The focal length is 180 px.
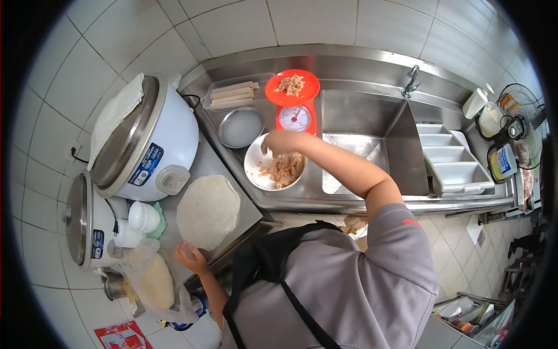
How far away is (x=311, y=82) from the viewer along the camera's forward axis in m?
0.484

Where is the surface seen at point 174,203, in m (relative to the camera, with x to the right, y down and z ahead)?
(-0.397, 0.092, 0.569)

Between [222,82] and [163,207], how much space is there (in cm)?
60.1

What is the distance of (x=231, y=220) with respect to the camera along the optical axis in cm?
50.8

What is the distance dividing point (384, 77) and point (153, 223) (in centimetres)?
110.9

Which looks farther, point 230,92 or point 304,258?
point 230,92

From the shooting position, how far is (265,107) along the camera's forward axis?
2.371 ft

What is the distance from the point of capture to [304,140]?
1.203 ft

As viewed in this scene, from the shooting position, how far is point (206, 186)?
55.5cm

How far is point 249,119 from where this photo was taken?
597 mm

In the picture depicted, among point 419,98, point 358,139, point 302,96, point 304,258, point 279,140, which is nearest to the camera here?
point 304,258

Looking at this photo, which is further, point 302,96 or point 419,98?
point 419,98

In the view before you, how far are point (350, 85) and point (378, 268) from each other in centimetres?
72.1

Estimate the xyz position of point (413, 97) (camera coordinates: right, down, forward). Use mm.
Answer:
(588, -366, 575)

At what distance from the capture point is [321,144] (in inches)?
14.28

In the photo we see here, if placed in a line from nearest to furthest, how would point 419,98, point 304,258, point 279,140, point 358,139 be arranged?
1. point 304,258
2. point 279,140
3. point 419,98
4. point 358,139

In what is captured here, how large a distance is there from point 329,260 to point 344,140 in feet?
2.813

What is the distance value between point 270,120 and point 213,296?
0.699 meters

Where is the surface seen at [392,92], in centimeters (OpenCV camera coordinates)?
(48.7, -38.1, 60.5)

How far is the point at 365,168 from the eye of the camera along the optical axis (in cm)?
33.6

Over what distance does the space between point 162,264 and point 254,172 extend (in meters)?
0.476

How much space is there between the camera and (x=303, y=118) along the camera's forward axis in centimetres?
57.5

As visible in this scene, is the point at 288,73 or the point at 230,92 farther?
the point at 230,92
